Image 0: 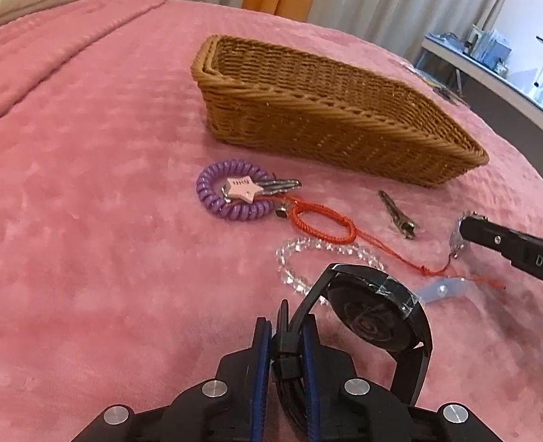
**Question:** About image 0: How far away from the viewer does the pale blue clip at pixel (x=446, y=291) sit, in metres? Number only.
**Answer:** 0.180

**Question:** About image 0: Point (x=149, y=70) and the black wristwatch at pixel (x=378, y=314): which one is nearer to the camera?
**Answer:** black wristwatch at pixel (x=378, y=314)

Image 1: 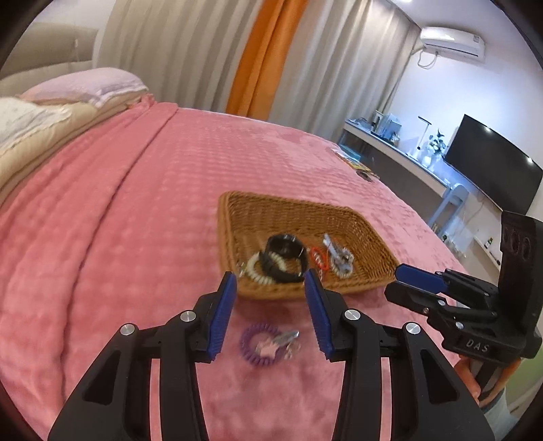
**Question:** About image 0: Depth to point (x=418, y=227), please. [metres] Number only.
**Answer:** 0.240

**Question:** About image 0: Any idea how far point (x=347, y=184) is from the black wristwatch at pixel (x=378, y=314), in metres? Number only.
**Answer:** 0.162

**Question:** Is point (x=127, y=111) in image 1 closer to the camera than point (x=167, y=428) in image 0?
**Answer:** no

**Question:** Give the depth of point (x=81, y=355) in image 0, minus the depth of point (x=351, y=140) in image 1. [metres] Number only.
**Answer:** -2.061

